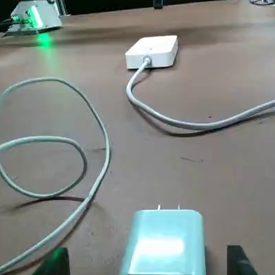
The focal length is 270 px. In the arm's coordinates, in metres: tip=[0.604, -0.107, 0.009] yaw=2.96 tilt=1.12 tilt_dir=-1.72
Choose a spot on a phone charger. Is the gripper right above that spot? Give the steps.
Phone charger: at (164, 255)
Where the gripper would land: (150, 249)
Gap right in the image ~ 0.010 m
Gap up in the image ~ -0.017 m
Image right, in the arm's axes = (cos(yaw), sin(yaw)) = (cos(2.96), sin(2.96)) = (-0.984, 0.181)
Image up, in the arm's axes = (-sin(yaw), cos(yaw)) = (-0.181, -0.984)
Move = gap right * image right + gap up * image up = 0.010 * (-0.984, 0.181) + (-0.017) * (-0.181, -0.984) = (-0.007, 0.019) m
New position = tip + move = (0.604, -0.107) + (-0.007, 0.019) = (0.597, -0.088) m
Distance to move = sqrt((-0.007)**2 + 0.019**2) = 0.02025 m
Lined up (within 0.02 m)? 0.02025 >= 0.02, so no
